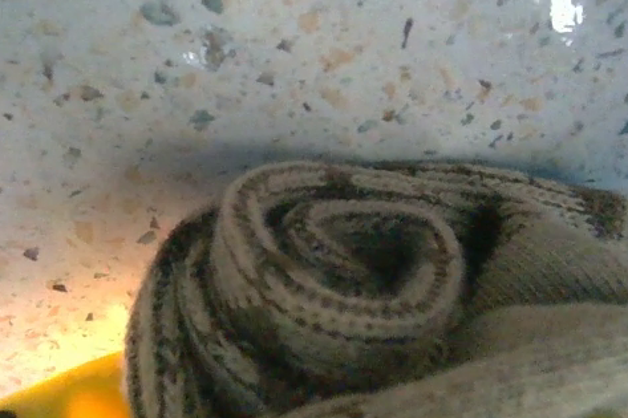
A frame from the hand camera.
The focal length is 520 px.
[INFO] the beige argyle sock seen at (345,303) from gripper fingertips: 3.6 centimeters
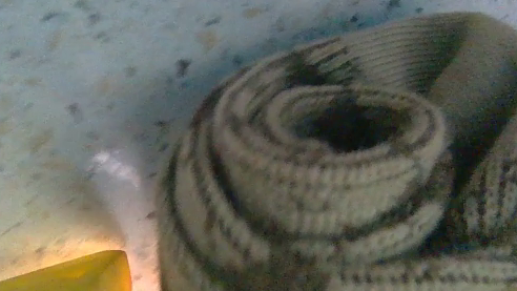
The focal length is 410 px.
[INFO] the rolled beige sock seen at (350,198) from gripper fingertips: 4.8 centimeters
